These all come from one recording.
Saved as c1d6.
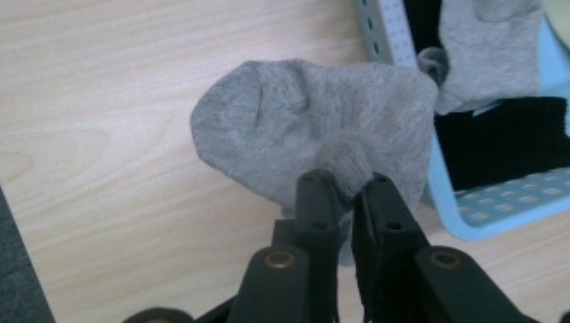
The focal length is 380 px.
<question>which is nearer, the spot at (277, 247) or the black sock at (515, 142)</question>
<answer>spot at (277, 247)</answer>
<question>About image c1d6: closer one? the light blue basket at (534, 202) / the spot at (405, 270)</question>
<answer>spot at (405, 270)</answer>
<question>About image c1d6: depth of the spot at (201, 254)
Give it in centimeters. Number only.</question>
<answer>25.3</answer>
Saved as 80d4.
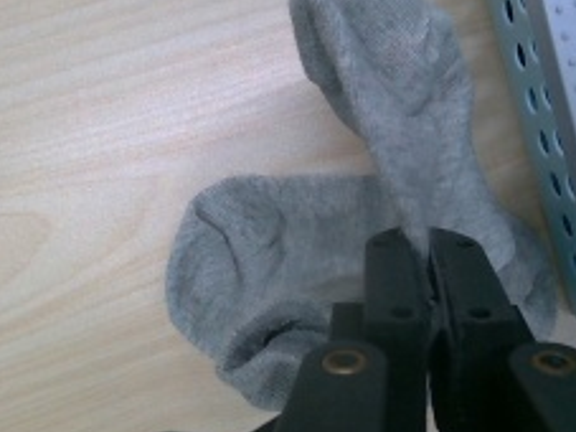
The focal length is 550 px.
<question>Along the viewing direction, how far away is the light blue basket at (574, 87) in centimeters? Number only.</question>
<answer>11.9</answer>
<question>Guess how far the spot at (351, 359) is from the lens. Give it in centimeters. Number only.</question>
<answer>7.1</answer>
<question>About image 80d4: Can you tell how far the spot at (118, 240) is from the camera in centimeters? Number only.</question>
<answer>21.2</answer>
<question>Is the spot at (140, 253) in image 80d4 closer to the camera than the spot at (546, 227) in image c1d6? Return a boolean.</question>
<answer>true</answer>
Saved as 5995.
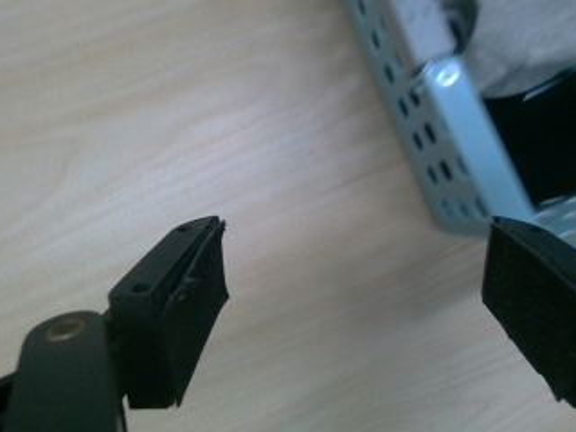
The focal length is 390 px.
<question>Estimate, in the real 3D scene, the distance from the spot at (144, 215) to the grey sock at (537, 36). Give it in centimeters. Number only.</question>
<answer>18.2</answer>
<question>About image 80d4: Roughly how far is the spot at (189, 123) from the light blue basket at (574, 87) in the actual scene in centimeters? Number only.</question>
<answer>13.3</answer>
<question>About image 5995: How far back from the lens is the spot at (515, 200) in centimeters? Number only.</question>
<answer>9.6</answer>
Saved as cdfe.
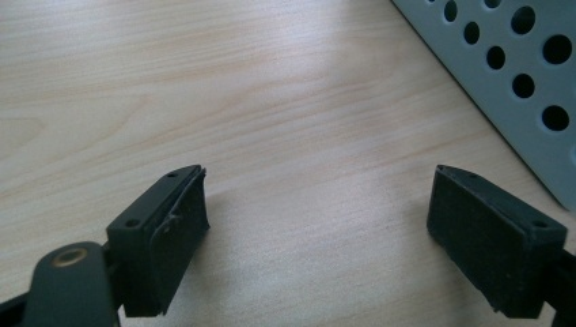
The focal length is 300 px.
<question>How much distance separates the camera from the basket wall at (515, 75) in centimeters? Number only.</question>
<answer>10.5</answer>
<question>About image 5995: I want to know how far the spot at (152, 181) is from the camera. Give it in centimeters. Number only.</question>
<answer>17.7</answer>
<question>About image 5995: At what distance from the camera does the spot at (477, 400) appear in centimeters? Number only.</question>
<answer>17.9</answer>
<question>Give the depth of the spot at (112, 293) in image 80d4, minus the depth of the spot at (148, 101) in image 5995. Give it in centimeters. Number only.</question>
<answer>3.6</answer>
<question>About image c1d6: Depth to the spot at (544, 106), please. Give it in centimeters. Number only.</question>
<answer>25.8</answer>
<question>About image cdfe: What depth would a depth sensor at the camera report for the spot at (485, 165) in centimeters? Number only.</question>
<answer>11.3</answer>
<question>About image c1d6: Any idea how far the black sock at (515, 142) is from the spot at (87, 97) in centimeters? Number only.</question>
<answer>28.3</answer>
